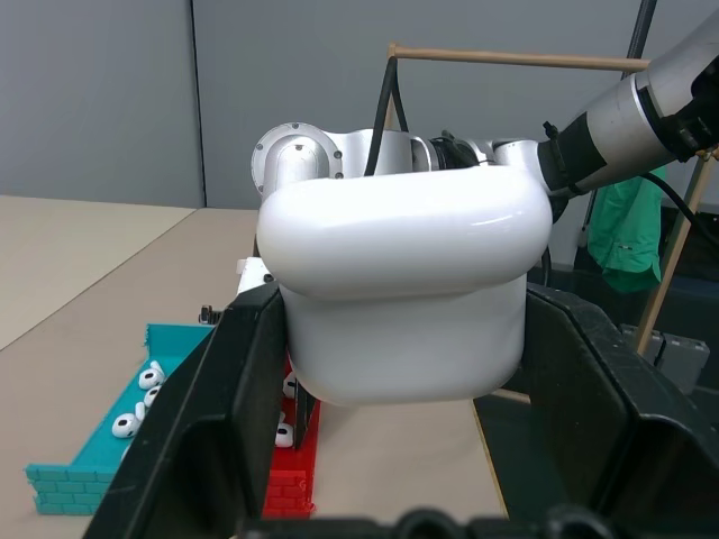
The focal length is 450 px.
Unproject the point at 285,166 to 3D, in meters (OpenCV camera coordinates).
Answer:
(-0.046, -0.065, 0.274)

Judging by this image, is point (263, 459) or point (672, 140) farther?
point (672, 140)

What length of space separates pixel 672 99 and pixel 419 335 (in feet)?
0.92

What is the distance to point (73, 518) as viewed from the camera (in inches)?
9.40

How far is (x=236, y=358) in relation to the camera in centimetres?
6.9

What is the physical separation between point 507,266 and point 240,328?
47 millimetres

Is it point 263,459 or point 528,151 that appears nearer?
point 263,459

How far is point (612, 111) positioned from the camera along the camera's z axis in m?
0.29

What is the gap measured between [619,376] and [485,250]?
0.088ft

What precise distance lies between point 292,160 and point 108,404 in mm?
222

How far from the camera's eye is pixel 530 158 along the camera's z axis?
1.115ft

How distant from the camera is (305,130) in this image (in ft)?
0.95

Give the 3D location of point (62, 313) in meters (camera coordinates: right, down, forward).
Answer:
(-0.297, 0.042, 0.438)

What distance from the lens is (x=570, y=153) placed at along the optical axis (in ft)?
1.06

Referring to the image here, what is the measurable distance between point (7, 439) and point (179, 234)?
43.0 cm

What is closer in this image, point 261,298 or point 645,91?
point 261,298

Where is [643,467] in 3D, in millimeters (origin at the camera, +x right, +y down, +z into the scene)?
(39, 27, 61)

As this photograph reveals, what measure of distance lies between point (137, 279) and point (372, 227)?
52.1cm

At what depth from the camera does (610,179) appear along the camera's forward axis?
31.6cm

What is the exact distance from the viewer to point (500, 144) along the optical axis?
0.35m

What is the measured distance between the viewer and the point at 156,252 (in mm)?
606
